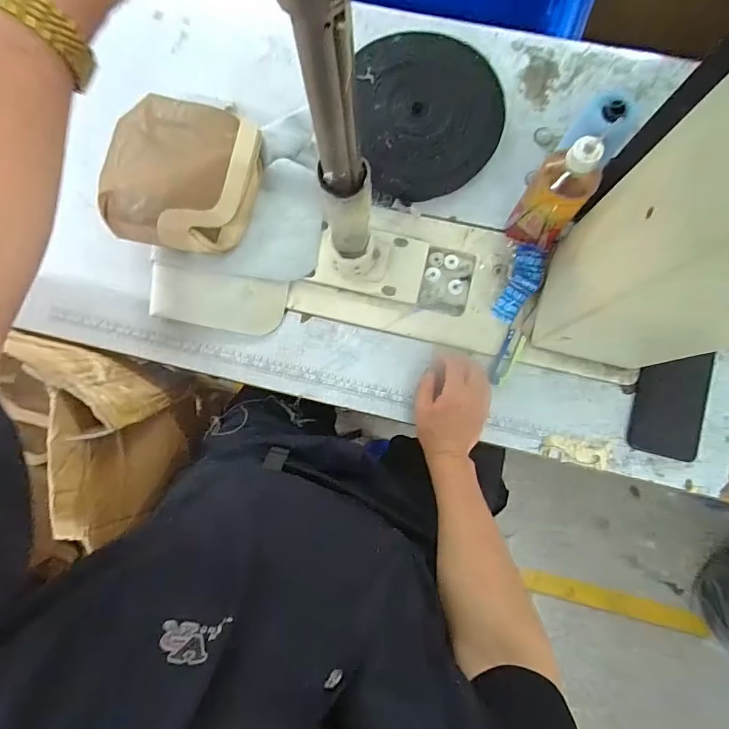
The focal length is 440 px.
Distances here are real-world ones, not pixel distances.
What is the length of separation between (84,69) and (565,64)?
2.117ft

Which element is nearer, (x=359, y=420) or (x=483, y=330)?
(x=483, y=330)

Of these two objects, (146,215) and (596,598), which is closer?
(146,215)

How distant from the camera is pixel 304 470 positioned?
0.546 meters

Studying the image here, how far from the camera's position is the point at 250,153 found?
58.7 cm

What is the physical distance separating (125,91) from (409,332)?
21.74 inches

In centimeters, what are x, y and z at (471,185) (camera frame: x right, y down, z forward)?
(15.3, -25.7, 62.5)

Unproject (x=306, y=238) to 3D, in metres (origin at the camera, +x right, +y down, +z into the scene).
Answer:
(-0.081, -0.177, 0.610)

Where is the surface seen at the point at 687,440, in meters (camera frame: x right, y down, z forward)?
(0.423, 0.100, 0.570)

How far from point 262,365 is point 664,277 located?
47.6cm

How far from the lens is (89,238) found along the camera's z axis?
0.650 meters

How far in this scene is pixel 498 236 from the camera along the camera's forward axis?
2.031ft

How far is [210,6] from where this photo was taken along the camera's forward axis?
2.234 ft

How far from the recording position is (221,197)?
0.568 meters

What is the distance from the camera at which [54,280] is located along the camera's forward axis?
0.631 m

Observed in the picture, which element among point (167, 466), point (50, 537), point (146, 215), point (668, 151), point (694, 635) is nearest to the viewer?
point (668, 151)

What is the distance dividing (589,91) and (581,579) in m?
1.199

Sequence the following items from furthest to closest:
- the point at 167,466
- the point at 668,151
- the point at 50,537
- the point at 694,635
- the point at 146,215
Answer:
the point at 694,635, the point at 167,466, the point at 146,215, the point at 50,537, the point at 668,151

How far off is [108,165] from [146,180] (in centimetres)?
5.6

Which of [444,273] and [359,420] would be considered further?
[359,420]

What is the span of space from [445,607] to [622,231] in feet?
1.323

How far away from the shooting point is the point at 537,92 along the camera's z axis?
0.639 meters

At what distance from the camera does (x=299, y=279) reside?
0.608m
